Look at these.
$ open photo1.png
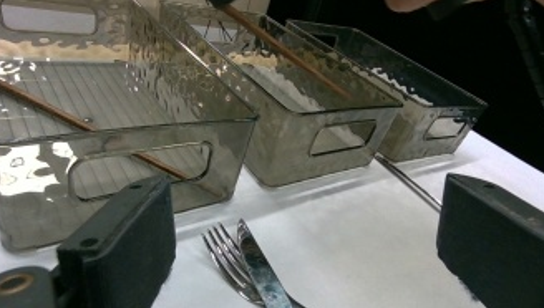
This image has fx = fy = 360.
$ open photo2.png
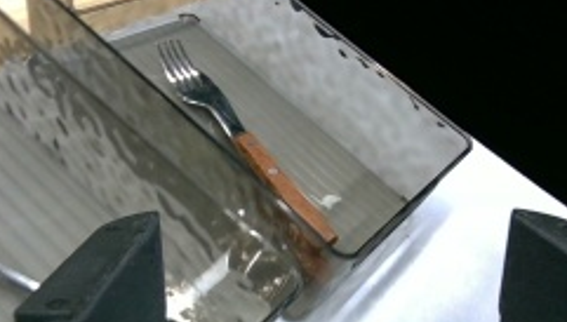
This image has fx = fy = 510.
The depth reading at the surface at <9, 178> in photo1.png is 17.3 centimetres.
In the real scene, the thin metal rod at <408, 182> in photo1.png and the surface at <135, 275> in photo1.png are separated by 36.7 centimetres, point to point.
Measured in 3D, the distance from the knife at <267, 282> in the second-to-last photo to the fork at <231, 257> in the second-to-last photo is 3.1 centimetres.
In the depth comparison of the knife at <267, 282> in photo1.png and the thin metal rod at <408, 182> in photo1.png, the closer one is the knife.
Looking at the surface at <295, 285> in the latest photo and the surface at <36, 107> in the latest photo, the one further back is the surface at <36, 107> in the latest photo.
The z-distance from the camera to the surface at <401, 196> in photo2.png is 39.0 centimetres.
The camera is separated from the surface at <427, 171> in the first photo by 42.6 centimetres.
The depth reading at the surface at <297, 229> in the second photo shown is 24.6 centimetres.
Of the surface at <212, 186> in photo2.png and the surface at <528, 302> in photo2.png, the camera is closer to the surface at <528, 302> in photo2.png.
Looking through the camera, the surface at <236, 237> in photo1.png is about 25.4 centimetres away.
